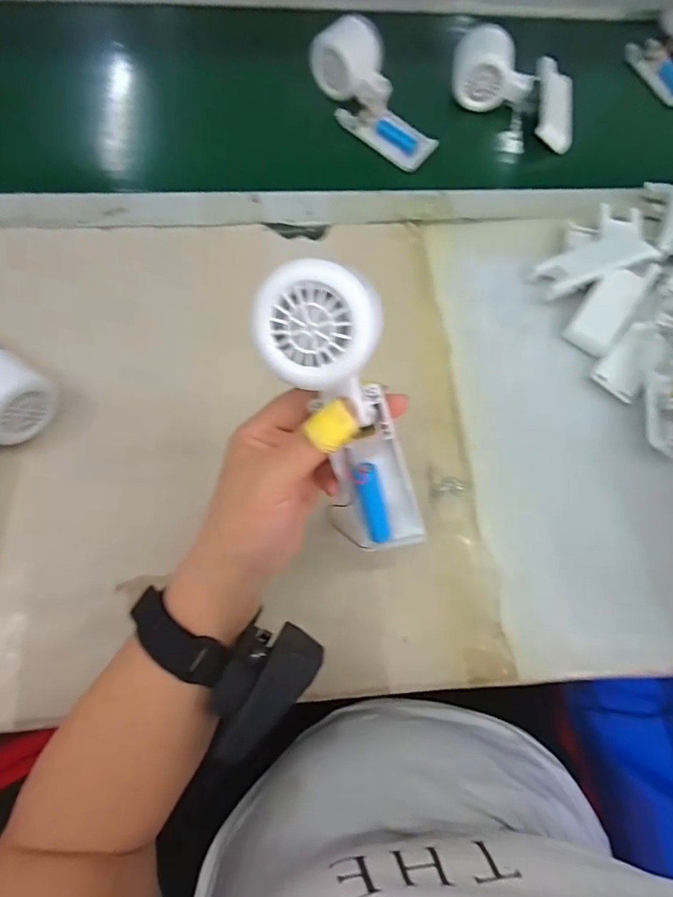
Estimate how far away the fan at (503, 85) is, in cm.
49.1
